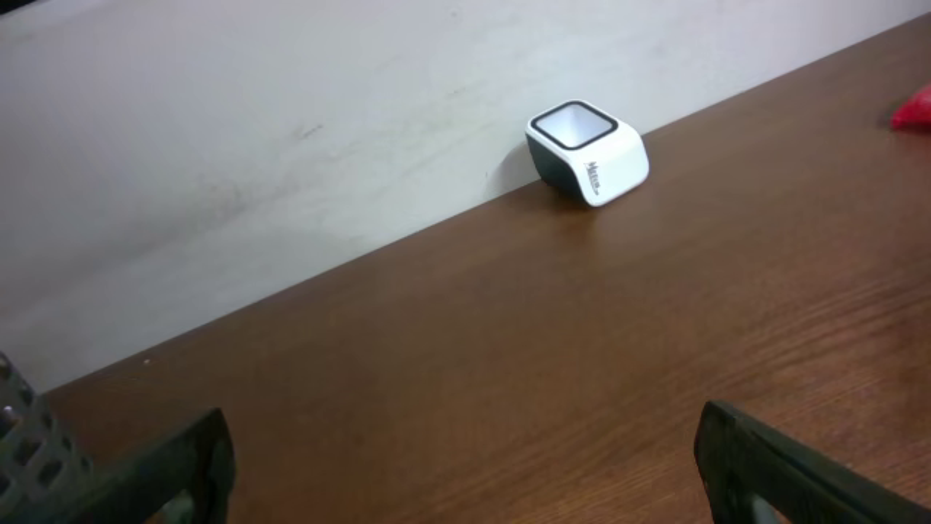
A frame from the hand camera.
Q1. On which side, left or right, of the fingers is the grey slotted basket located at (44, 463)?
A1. left

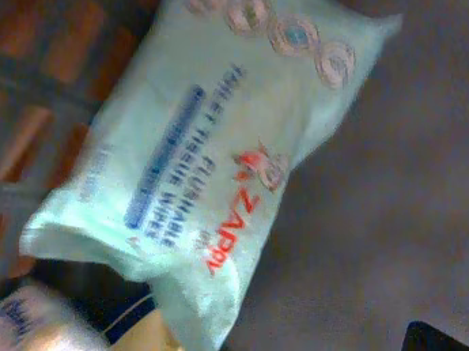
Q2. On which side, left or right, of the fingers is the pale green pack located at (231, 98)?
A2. right

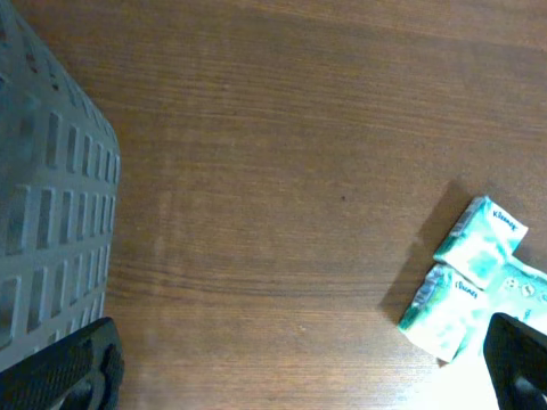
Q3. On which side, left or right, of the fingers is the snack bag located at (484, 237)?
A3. right

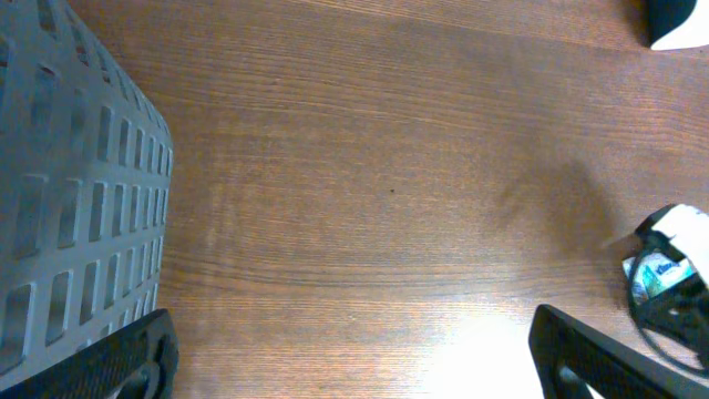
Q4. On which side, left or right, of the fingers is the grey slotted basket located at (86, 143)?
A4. left

